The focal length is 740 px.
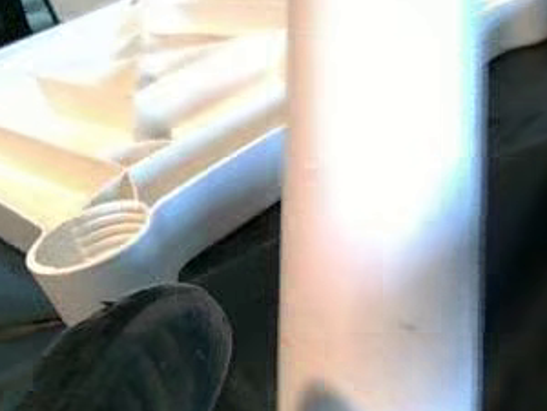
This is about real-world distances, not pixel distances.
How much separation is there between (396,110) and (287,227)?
0.028 meters

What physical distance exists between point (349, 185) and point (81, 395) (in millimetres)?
58

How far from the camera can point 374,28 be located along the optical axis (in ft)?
0.373

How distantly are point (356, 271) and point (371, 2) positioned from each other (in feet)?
0.137

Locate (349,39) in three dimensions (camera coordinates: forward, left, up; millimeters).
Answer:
(115, -12, 26)

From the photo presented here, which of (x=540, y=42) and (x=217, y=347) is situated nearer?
(x=217, y=347)

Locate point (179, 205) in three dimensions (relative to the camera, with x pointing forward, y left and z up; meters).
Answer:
(0.310, 0.037, 0.000)

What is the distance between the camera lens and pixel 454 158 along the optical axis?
0.381 ft

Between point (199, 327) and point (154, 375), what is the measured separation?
0.74 inches

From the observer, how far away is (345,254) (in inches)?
4.58

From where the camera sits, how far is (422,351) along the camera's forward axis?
0.114m

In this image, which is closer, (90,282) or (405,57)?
(405,57)

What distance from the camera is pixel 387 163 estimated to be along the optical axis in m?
0.114

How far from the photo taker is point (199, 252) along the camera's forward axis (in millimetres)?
320

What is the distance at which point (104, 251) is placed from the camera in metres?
0.301

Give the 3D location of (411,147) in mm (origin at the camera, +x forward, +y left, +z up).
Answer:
(114, -22, 9)

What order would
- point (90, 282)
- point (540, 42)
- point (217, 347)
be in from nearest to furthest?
point (217, 347) → point (90, 282) → point (540, 42)

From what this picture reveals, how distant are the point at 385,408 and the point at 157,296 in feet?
0.135

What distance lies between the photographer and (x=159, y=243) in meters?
0.302

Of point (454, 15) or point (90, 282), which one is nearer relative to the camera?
point (454, 15)

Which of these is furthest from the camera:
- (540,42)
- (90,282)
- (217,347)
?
(540,42)

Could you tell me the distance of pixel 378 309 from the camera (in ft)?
0.375

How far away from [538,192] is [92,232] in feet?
0.584
